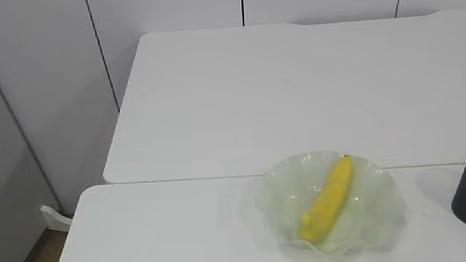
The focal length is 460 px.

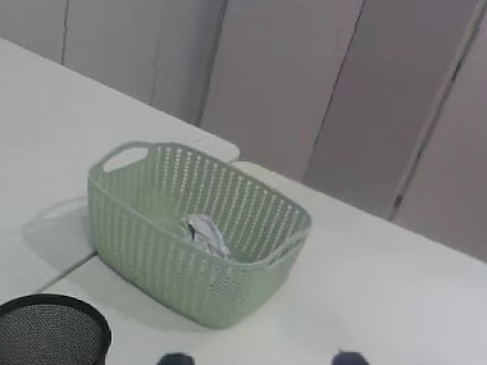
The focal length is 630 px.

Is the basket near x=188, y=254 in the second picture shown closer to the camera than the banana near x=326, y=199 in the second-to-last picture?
Yep.
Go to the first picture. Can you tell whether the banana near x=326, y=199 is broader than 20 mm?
Yep.
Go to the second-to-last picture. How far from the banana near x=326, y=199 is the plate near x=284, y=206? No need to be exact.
About 70 mm.
